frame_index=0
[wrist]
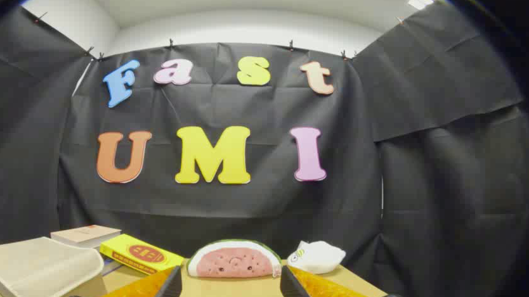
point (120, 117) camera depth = 93 centimetres
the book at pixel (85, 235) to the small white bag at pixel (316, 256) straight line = 83 centimetres
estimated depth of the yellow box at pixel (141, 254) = 48 centimetres
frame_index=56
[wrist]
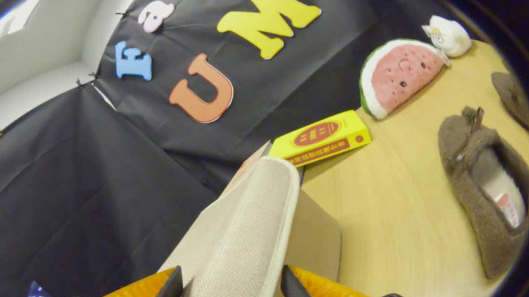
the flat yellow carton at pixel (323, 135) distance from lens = 49 centimetres
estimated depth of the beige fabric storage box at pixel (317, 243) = 19 centimetres
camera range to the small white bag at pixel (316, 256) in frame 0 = 56 centimetres
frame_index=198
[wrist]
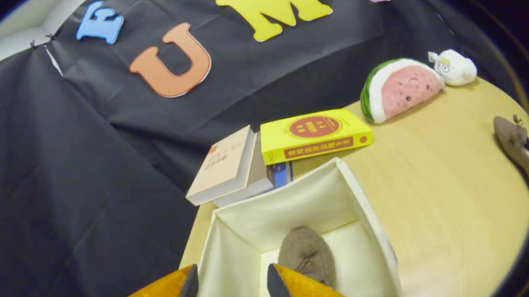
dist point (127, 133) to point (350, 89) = 102 centimetres
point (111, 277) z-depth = 46 centimetres
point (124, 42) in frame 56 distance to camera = 83 centimetres
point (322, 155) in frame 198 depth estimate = 52 centimetres
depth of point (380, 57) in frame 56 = 39 centimetres
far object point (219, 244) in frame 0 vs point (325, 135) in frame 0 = Point (325, 135) in frame 0
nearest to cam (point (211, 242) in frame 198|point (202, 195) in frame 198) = Point (211, 242) in frame 198
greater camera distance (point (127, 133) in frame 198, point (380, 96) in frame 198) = Point (127, 133) in frame 198
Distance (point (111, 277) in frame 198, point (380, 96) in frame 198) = 117 centimetres
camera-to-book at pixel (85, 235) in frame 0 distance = 44 centimetres
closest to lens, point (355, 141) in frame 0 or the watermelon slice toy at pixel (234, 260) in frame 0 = The watermelon slice toy at pixel (234, 260) in frame 0
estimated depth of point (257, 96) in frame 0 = 107 centimetres
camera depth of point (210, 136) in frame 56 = 98 centimetres
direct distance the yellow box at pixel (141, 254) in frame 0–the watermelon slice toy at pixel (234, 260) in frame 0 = 31 centimetres
